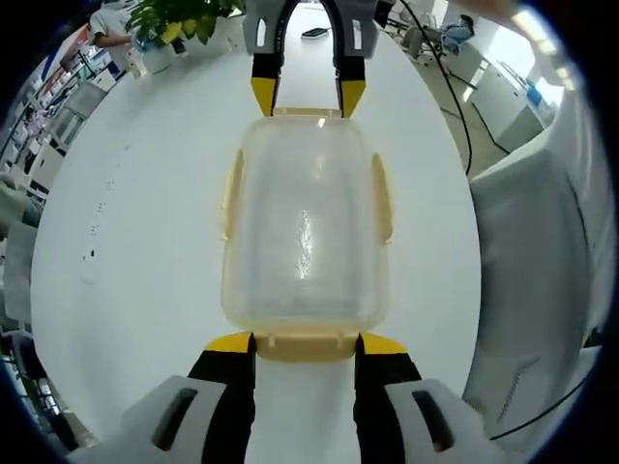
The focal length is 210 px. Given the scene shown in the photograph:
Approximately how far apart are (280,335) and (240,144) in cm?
24.2

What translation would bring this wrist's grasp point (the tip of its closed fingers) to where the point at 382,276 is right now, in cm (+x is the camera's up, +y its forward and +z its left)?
(1.2, 7.2, -8.0)

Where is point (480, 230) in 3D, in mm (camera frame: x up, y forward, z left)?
(13, 222, -257)

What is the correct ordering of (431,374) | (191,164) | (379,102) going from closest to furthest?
(431,374), (191,164), (379,102)

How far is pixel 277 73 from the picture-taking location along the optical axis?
4.71 inches

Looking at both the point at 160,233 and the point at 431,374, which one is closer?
the point at 431,374

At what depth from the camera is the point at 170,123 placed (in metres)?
0.268

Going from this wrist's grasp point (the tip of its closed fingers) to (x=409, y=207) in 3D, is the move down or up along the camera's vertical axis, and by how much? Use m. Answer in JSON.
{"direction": "up", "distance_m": 0.089}

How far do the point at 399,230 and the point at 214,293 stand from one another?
212 millimetres

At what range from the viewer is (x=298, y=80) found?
0.292 metres

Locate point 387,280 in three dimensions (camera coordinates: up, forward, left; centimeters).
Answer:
(-4.3, 19.7, -8.3)

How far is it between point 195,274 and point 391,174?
0.259m

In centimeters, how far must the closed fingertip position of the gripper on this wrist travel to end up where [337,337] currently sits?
2.8

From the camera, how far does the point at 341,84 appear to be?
0.411 feet

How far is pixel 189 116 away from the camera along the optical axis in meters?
0.269

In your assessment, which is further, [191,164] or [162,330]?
[191,164]

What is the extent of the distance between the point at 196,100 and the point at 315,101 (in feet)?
0.761

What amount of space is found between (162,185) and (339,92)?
252mm

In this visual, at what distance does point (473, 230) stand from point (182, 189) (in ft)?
1.305

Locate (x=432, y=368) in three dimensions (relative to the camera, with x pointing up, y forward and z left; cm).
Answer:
(-15.1, 16.8, -14.7)

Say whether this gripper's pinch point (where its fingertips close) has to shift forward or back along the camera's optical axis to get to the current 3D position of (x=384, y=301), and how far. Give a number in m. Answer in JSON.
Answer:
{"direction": "forward", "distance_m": 0.065}

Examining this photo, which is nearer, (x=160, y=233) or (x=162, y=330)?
(x=162, y=330)

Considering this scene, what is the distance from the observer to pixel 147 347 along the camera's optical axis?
0.169 m

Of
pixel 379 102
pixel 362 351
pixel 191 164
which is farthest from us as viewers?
pixel 379 102

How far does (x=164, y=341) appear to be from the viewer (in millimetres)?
174

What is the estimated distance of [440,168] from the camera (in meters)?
0.241

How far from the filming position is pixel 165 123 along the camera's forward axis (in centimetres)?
26.9
